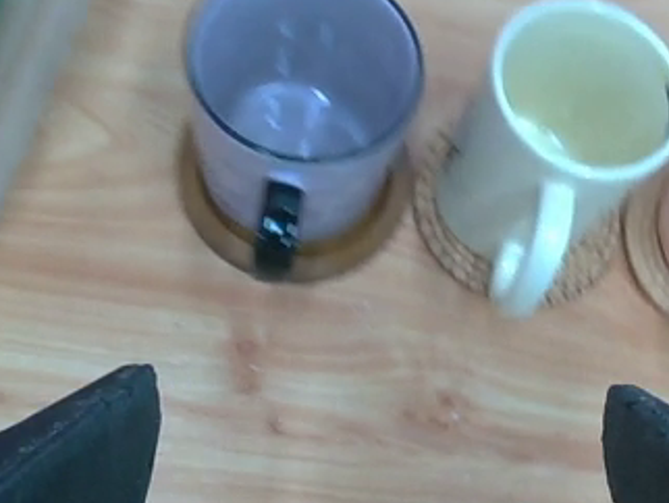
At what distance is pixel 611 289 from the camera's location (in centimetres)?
39.3

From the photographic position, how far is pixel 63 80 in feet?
1.297

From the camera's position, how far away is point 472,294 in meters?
0.383

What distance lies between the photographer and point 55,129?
1.265ft

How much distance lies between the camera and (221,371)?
35.4 centimetres

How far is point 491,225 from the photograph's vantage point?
35.4 cm

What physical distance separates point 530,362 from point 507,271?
5.1 cm

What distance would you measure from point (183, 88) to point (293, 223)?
0.466 feet

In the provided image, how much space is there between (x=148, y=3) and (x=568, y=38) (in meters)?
0.209

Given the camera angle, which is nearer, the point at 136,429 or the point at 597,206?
the point at 136,429

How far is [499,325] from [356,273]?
7.2 cm

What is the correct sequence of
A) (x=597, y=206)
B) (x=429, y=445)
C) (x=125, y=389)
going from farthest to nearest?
(x=429, y=445), (x=597, y=206), (x=125, y=389)

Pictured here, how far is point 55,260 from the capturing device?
1.188ft

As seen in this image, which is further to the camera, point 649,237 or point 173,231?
point 649,237

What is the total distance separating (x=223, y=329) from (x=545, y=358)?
0.492 ft

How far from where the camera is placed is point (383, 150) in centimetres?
30.3

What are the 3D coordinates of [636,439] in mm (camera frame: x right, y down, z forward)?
(48, 30, 126)

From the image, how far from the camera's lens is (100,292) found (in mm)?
360

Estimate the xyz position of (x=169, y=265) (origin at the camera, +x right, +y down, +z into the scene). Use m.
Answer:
(-0.073, 0.007, 0.368)

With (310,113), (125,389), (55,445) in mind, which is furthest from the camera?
(310,113)

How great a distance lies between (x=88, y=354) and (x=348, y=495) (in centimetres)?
12.6

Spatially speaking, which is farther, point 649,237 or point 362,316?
point 649,237

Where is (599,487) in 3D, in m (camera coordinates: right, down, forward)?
(0.120, 0.107, 0.356)
